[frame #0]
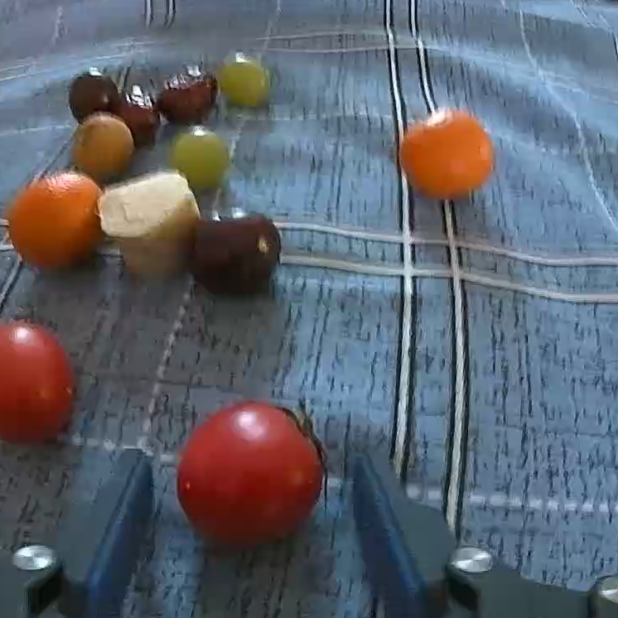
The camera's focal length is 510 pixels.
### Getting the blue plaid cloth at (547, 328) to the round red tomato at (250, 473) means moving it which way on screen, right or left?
left

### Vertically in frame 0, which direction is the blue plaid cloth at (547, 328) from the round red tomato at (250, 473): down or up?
up

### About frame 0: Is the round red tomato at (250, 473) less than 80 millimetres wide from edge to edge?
yes

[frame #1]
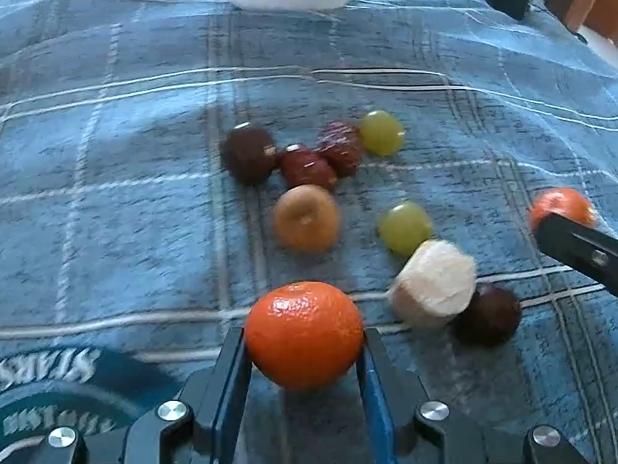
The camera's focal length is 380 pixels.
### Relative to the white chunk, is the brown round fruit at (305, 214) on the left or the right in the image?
left

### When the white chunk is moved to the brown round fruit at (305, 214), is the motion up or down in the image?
up

